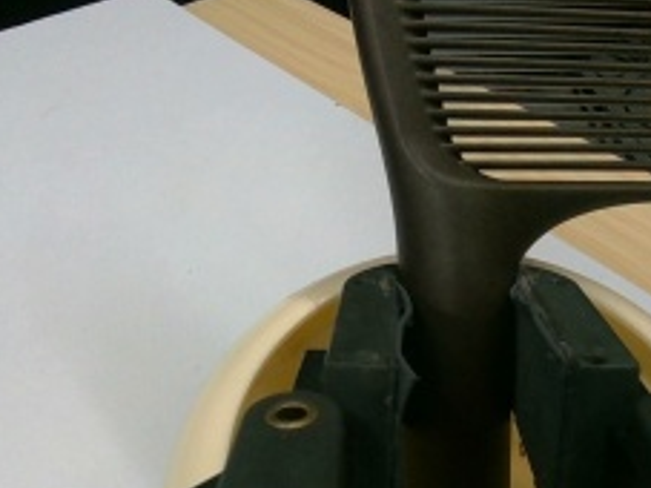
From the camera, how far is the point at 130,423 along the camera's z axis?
0.214 metres

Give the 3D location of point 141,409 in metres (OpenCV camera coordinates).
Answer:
(-0.061, 0.056, 0.218)

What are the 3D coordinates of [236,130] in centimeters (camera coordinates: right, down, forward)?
(-4.4, -5.8, 33.2)

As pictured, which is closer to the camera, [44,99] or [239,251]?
[239,251]

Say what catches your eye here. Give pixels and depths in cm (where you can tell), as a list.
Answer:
- cream holder [227, 411]
- brown comb [471, 208]: 9.1 cm

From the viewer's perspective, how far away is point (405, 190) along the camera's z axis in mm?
94

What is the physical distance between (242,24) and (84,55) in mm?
111

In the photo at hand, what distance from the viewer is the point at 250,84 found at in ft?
1.191

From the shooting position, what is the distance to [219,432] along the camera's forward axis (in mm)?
96

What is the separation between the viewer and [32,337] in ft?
0.800

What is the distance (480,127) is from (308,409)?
50 millimetres

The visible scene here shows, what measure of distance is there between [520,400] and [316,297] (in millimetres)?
36

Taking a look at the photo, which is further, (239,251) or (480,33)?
(239,251)

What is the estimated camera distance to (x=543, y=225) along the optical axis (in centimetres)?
9.1

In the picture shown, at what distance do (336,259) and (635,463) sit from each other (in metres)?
0.200

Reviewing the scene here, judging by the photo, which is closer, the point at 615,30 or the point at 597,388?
the point at 597,388

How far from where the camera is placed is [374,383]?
74 millimetres

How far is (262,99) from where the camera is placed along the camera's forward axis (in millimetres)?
353
